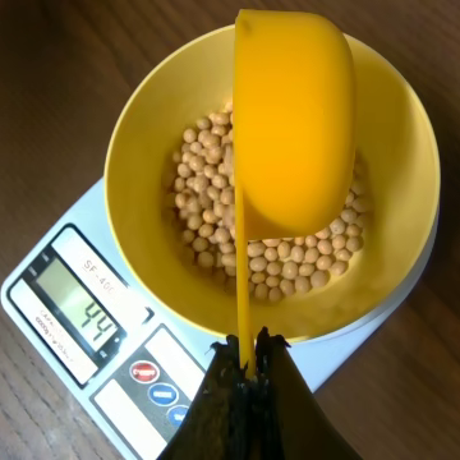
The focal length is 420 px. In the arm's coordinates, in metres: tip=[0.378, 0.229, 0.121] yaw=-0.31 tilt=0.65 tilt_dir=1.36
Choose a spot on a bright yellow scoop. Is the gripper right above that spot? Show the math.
Bright yellow scoop: at (295, 122)
Going straight down, the gripper lands at: (257, 346)
Gap right in the picture ≈ 0.014 m
Gap up in the picture ≈ 0.061 m
Picture right, in the arm's axes = (cos(yaw), sin(yaw)) = (cos(-0.31), sin(-0.31)) = (0.952, -0.305)
Picture up, in the arm's axes = (-sin(yaw), cos(yaw)) = (0.305, 0.952)
Move = gap right × picture right + gap up × picture up = 0.014 × (0.952, -0.305) + 0.061 × (0.305, 0.952) = (0.032, 0.054) m
New position = tip + move = (0.378, 0.229) + (0.032, 0.054) = (0.410, 0.283) m
Distance to move = √(0.032² + 0.054²) = 0.063 m
Lined up (within 0.02 m)? 0.063 ≥ 0.02, so no
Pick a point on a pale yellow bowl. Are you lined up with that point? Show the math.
Pale yellow bowl: at (147, 141)
Going straight down, the gripper lands at: (257, 346)
Gap right in the picture ≈ -0.042 m
Gap up in the picture ≈ 0.084 m
Picture right, in the arm's axes = (cos(yaw), sin(yaw)) = (cos(-0.31), sin(-0.31)) = (0.952, -0.305)
Picture up, in the arm's axes = (-sin(yaw), cos(yaw)) = (0.305, 0.952)
Move = gap right × picture right + gap up × picture up = -0.042 × (0.952, -0.305) + 0.084 × (0.305, 0.952) = (-0.014, 0.093) m
New position = tip + move = (0.378, 0.229) + (-0.014, 0.093) = (0.364, 0.322) m
Distance to move = √((-0.014)² + 0.093²) = 0.094 m
Lined up (within 0.02 m)? 0.094 ≥ 0.02, so no
